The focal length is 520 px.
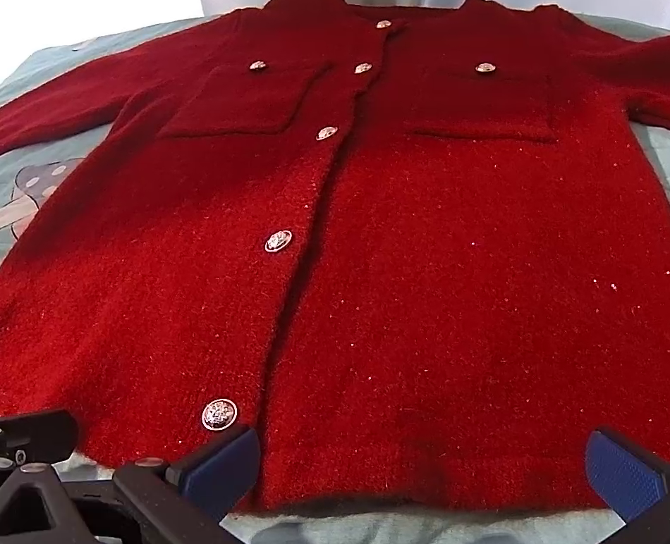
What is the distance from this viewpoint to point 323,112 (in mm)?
390

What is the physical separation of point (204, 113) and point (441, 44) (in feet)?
0.731

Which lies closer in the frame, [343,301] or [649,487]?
[649,487]

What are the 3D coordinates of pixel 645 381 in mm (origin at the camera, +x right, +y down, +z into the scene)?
(131, 46, 191)

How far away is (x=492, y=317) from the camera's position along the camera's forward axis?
0.760ft

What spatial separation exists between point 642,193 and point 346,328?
190 mm

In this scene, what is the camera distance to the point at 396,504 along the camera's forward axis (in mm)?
182

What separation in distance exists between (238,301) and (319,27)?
37.0cm

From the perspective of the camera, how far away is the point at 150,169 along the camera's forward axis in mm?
380

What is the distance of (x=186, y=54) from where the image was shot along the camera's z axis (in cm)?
52.8

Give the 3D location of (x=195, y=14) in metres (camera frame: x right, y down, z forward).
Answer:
(-0.208, -0.359, 0.655)

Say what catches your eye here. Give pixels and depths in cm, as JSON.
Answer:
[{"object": "red knitted cardigan", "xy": [415, 254], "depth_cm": 27.1}]

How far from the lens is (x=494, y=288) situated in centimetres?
24.3

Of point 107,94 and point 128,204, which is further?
point 107,94

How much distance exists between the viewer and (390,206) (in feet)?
0.987

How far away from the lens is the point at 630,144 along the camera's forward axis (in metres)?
0.298

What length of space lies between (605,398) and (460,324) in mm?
74

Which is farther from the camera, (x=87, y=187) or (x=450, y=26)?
(x=450, y=26)
